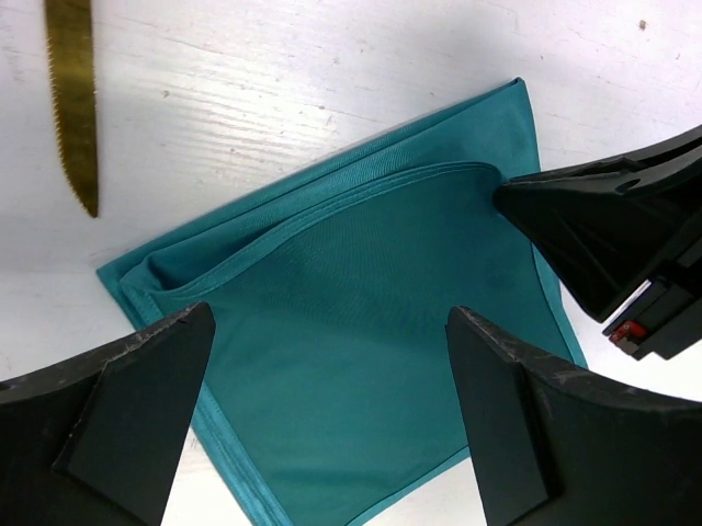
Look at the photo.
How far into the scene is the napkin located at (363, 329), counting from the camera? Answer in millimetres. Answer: 258
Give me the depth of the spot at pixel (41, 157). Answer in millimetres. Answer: 176
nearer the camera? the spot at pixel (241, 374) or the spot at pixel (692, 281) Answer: spot at pixel (692, 281)
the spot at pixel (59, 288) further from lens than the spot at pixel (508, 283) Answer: No.
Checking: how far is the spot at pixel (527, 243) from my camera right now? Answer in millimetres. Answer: 286
